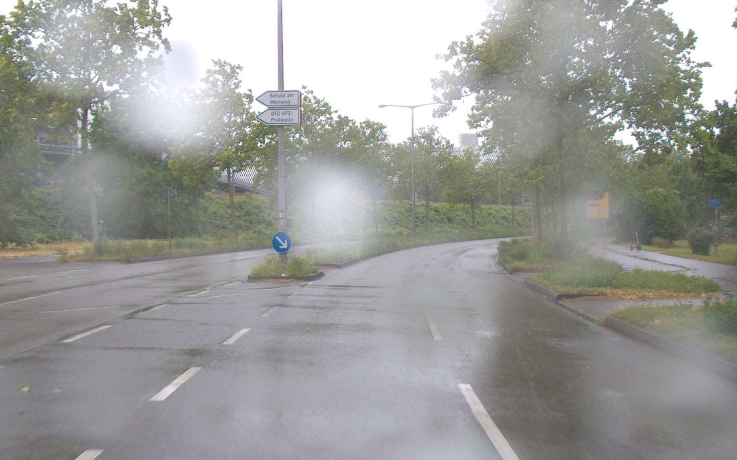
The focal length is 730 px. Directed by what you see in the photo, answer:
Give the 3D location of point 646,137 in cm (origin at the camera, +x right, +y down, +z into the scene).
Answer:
(891, -284, 2347)

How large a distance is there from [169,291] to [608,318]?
352 inches

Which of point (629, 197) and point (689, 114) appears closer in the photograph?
point (689, 114)

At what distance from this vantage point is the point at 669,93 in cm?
2271

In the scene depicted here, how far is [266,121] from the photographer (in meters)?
20.9

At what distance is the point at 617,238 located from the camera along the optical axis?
61.4 m

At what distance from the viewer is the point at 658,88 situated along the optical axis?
75.5 feet

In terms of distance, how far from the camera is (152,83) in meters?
27.4

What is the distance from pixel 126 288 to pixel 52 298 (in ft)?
7.09

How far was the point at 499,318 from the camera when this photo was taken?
12.2m

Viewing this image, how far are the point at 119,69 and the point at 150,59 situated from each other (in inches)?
72.7

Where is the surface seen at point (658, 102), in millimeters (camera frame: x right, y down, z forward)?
(9240, -3884, 23351)

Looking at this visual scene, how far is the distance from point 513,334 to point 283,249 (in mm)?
11450

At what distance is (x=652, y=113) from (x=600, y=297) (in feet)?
32.3

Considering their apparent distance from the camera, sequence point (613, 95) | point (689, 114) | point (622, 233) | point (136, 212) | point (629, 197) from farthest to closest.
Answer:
point (136, 212)
point (622, 233)
point (629, 197)
point (689, 114)
point (613, 95)

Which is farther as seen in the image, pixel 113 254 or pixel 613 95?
pixel 113 254

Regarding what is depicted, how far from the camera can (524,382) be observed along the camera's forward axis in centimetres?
720

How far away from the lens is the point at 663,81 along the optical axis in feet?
76.1

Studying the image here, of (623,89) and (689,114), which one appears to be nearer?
(623,89)

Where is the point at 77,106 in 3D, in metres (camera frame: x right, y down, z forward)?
(-10.22, -4.13, 25.21)

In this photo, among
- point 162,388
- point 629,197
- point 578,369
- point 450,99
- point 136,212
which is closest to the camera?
point 162,388

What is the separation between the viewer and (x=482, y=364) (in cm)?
801

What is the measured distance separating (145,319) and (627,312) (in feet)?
25.4
